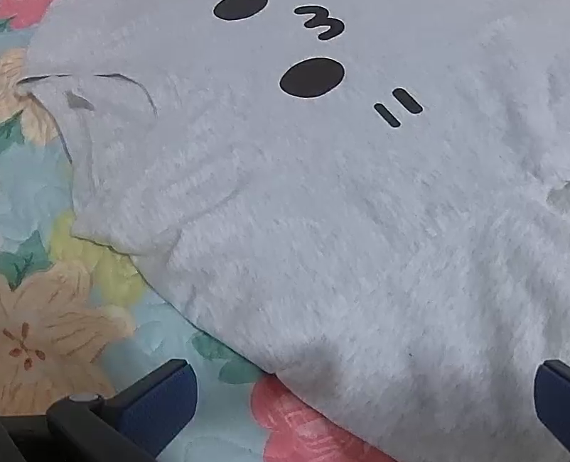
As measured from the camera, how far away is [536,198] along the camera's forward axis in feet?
0.982

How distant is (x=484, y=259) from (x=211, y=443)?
0.181 meters

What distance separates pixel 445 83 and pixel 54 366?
1.056 feet

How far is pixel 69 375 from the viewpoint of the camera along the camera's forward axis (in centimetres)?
27.7

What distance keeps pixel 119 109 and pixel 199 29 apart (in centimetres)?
10.8

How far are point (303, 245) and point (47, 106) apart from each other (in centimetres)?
25.1

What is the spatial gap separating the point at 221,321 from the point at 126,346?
0.058 meters

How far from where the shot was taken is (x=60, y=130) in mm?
384

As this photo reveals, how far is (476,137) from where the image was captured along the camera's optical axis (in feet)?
1.092

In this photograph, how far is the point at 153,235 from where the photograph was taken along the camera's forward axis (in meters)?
0.313

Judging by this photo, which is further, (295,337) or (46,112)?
(46,112)

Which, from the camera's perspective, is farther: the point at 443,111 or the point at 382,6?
the point at 382,6

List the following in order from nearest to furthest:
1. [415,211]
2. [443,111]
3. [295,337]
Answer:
1. [295,337]
2. [415,211]
3. [443,111]

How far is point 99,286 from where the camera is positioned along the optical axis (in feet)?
1.027

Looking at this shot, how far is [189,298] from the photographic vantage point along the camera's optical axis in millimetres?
293

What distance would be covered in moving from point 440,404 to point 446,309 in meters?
0.055

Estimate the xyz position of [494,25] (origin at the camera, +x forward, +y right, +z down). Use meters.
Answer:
(0.401, 0.171, -0.176)

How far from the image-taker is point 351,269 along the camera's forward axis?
293mm

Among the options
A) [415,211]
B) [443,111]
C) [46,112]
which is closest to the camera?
[415,211]

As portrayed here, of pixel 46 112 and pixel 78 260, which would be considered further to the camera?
pixel 46 112

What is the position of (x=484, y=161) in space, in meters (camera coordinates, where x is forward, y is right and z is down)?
(0.321, 0.126, -0.045)

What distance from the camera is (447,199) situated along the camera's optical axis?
1.012 ft

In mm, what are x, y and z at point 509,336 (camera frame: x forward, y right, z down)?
(266, 121, 57)
